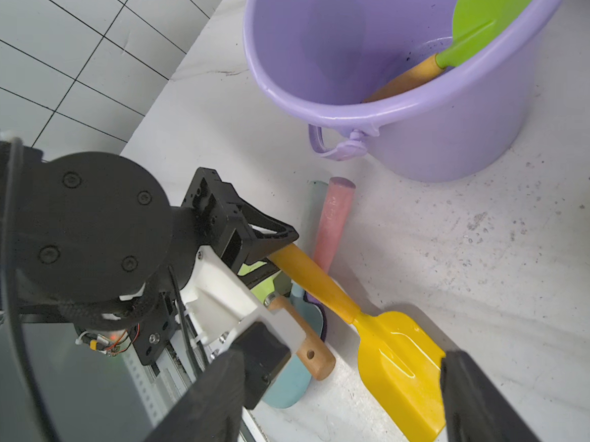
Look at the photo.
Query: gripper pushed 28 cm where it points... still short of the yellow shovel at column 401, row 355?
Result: no
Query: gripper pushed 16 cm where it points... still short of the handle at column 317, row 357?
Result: no
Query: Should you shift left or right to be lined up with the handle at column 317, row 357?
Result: left
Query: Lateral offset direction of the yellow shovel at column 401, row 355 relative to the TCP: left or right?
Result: right
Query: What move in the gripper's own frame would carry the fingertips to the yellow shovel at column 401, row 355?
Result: 4.6 cm right / 15.4 cm down / 12.1 cm forward
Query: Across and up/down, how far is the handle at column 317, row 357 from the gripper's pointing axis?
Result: 2.2 cm left / 16.6 cm down
